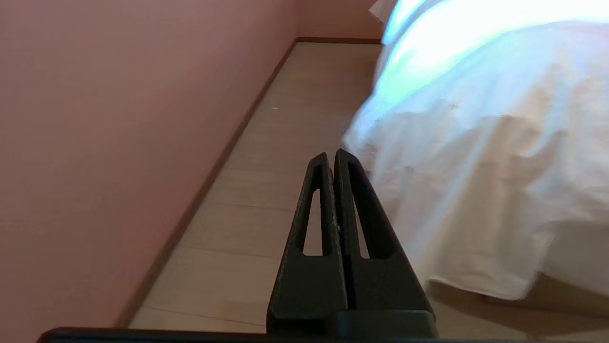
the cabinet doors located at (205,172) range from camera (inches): Not visible.
